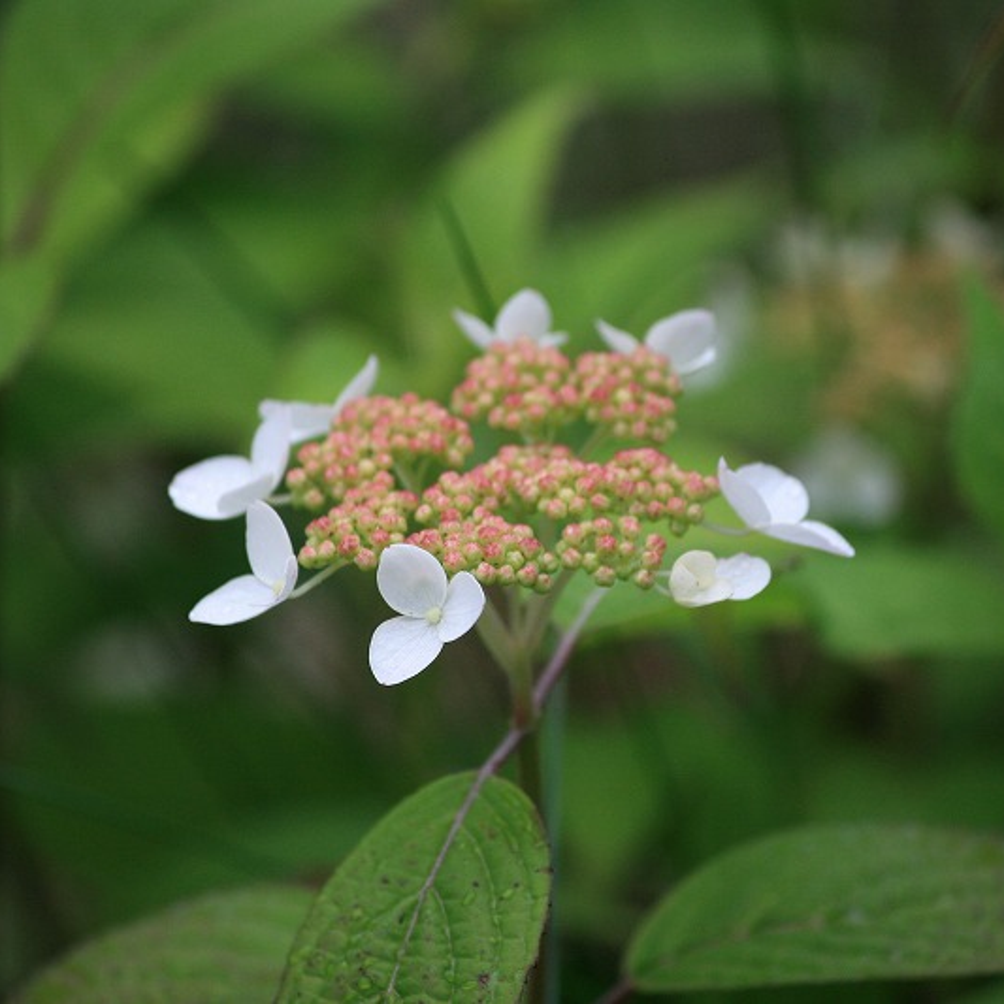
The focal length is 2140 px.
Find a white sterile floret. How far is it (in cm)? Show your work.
Position in the image: (419, 613)
Edges: (390, 686), (439, 562)
Size in the image = sqrt((439 - 390)^2 + (686 - 562)^2) = 133 px
True size ≈ 1.9 cm
Distance from the camera = focal length * true size / size in the image = 2140 * 1.9 / 133 = 30.6 cm
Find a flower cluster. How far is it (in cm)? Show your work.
Position in the image: (503, 494)
Edges: (176, 505), (792, 477)
Size in the image = sqrt((792 - 176)^2 + (505 - 477)^2) = 617 px
True size ≈ 9.6 cm
Distance from the camera = focal length * true size / size in the image = 2140 * 9.6 / 617 = 33.3 cm
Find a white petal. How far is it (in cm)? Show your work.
Position in the image: (234, 601)
Edges: (191, 615), (272, 590)
Size in the image = sqrt((272 - 191)^2 + (615 - 590)^2) = 85 px
True size ≈ 1.3 cm
Distance from the camera = focal length * true size / size in the image = 2140 * 1.3 / 85 = 32.7 cm
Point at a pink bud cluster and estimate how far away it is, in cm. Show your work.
Position in the image: (513, 483)
Edges: (291, 490), (712, 479)
Size in the image = sqrt((712 - 291)^2 + (490 - 479)^2) = 421 px
True size ≈ 6.6 cm
Distance from the camera = focal length * true size / size in the image = 2140 * 6.6 / 421 = 33.5 cm
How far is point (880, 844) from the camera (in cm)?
35.5
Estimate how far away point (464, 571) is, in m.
0.309
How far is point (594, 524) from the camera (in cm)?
32.0
